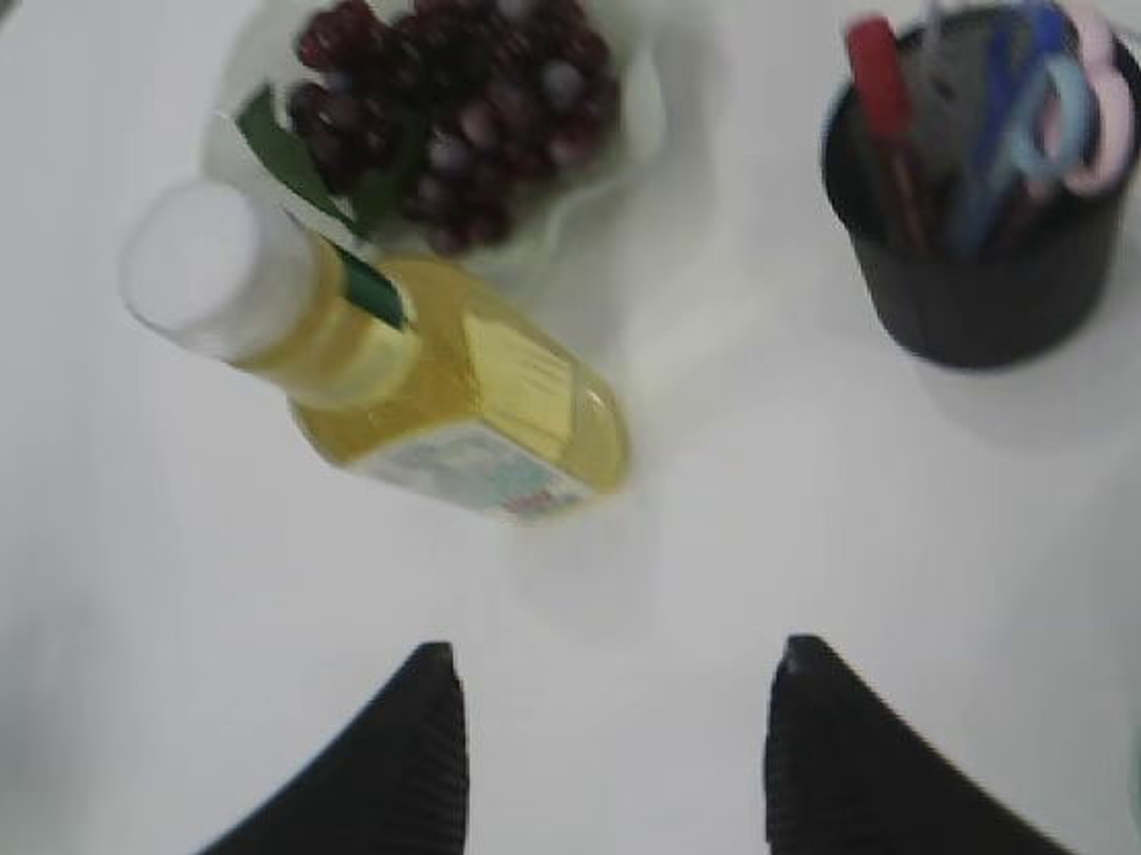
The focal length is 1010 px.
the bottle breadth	6 cm
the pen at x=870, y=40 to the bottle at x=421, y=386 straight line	15 cm
